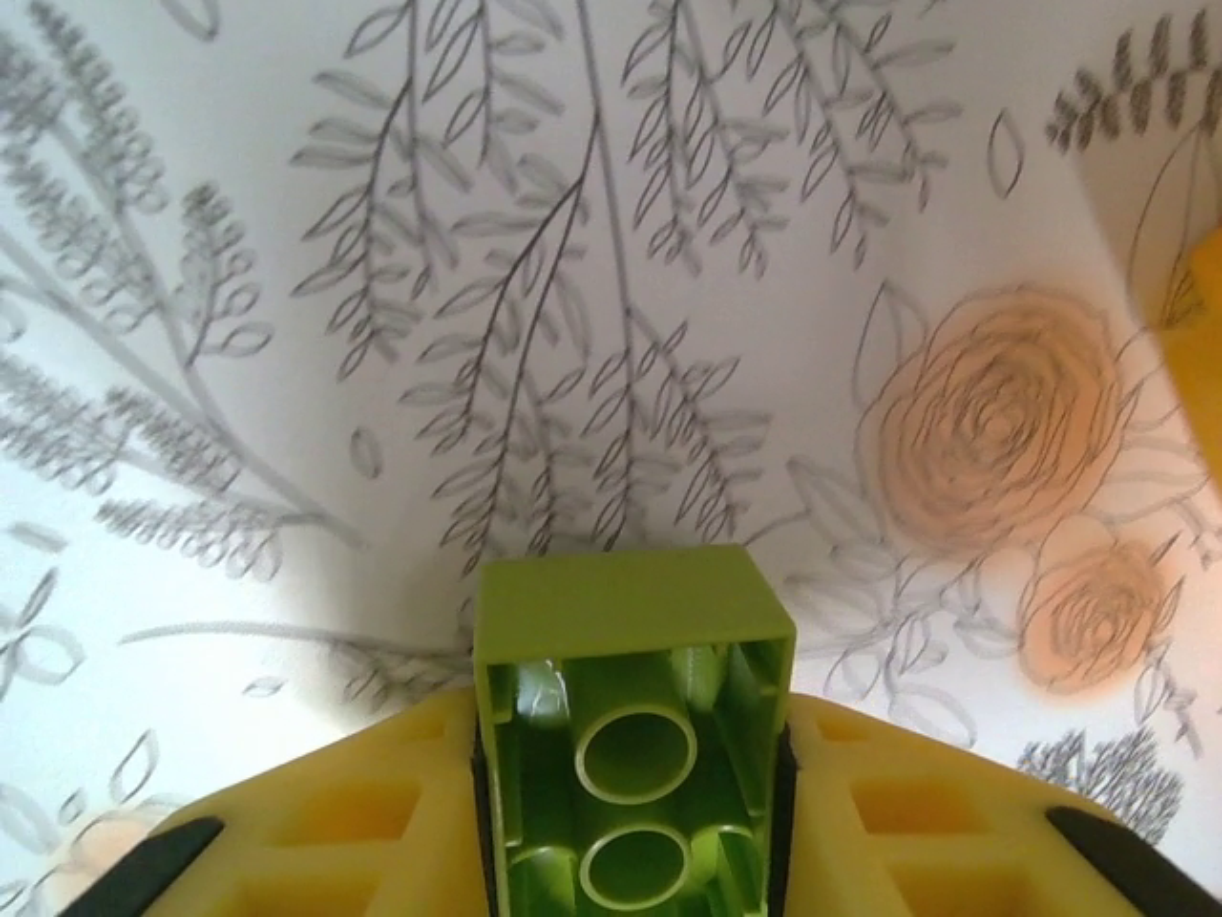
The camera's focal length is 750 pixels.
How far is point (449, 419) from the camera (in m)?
0.086
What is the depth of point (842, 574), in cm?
10.5
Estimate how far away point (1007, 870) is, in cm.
5.6
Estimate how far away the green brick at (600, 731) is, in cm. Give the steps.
Actual span ~ 3.1 cm
Edges: (480, 731), (779, 731)
Span in pixels = 779 - 480 = 299 px
Distance = focal length * actual span / span in pixels = 750 * 3.1 / 299 = 7.8 cm
